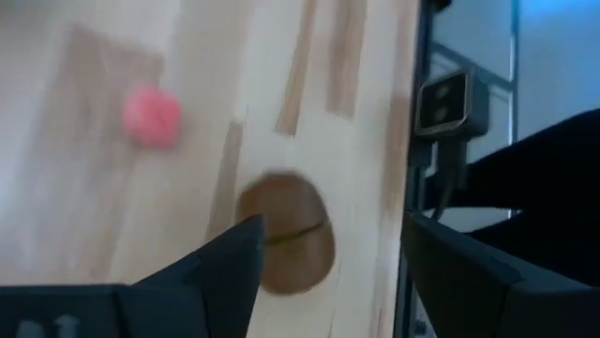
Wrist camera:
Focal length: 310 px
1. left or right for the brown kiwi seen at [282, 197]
left
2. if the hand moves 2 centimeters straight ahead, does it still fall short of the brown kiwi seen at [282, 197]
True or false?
true
